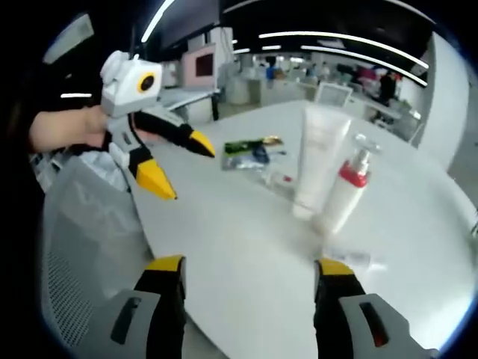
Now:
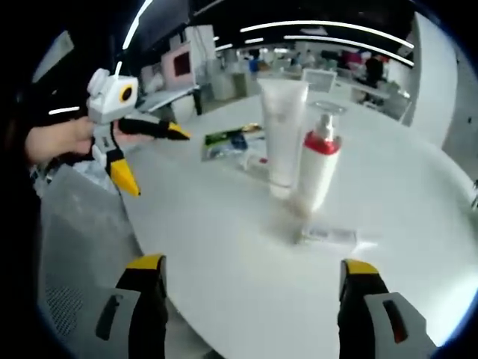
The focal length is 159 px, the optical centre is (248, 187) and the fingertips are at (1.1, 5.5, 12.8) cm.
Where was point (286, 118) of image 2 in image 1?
[325, 147]
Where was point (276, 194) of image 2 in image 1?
[298, 213]
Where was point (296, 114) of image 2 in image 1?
[334, 145]
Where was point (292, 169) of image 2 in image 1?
[320, 193]
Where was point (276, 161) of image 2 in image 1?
[307, 184]
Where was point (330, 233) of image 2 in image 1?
[348, 256]
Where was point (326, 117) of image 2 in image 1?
[362, 153]
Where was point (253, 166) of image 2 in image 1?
[277, 183]
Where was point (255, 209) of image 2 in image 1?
[277, 226]
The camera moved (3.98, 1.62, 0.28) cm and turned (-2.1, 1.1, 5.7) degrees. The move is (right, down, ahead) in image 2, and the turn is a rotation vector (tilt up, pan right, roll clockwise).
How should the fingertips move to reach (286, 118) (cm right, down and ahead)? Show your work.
Same point in image 1: (325, 147)
Lens distortion: too large to triangulate
Depth ~ 17.0 cm
Right of the camera ~ 4.4 cm
Down from the camera ~ -8.0 cm
From the fingertips = (right, down, depth) - fingertips = (4.4, -8.0, 17.0) - (1.1, 5.5, 12.8) = (3.3, -13.5, 4.2) cm
Would the fingertips close on that exact spot? no
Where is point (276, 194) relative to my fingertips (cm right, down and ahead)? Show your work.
Same point in image 1: (298, 213)
Lens distortion: too large to triangulate
Depth ~ 26.2 cm
Right of the camera = (x - centre x) * depth / focal length = (276 - 248) * 26.2 / 159 = 4.6 cm
Down from the camera = (y - centre y) * depth / focal length = (194 - 187) * 26.2 / 159 = 1.2 cm
From the fingertips = (right, down, depth) - fingertips = (4.6, 1.2, 26.2) - (1.1, 5.5, 12.8) = (3.5, -4.3, 13.4) cm
Would the fingertips close on that exact spot? no
